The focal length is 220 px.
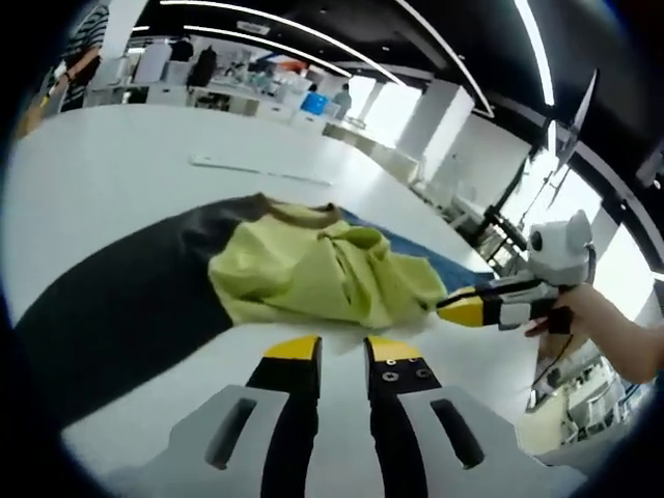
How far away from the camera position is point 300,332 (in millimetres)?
168

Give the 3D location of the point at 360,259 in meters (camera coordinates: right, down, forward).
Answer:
(0.019, 0.015, 0.220)

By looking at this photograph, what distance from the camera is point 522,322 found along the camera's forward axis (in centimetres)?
14.7

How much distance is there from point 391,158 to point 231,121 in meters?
2.770

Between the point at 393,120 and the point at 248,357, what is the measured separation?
5498 millimetres

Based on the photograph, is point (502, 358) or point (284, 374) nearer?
point (284, 374)

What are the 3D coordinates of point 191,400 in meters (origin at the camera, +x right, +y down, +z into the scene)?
(-0.094, 0.097, 0.086)

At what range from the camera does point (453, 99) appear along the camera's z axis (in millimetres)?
2959

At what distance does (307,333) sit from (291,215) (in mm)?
166

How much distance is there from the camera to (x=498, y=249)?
1.482 m

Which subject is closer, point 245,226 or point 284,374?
point 284,374

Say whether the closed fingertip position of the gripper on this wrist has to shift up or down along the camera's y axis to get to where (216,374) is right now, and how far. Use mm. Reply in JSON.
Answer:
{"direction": "down", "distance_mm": 35}

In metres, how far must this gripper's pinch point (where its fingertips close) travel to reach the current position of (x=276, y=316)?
0.066

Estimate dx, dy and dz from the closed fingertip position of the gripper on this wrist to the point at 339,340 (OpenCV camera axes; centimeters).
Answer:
(0.1, 3.2, 5.4)

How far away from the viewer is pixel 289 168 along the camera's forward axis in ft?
1.460

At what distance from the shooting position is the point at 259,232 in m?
0.223

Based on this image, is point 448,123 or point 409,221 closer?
point 409,221

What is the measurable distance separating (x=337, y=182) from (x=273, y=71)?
19.774 ft

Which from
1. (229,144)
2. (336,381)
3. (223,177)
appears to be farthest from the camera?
(229,144)

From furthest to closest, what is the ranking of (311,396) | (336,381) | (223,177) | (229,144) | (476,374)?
1. (229,144)
2. (223,177)
3. (476,374)
4. (336,381)
5. (311,396)

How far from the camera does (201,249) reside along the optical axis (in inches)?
6.86

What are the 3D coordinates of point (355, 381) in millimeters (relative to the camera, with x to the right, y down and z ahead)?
(11, 109, 152)

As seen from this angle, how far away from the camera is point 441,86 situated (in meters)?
3.099

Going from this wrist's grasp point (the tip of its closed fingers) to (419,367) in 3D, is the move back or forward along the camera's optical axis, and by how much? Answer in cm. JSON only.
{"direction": "back", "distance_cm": 4.7}

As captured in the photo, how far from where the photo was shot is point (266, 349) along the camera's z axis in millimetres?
144

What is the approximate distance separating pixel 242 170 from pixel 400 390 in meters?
0.389

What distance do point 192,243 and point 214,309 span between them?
75mm
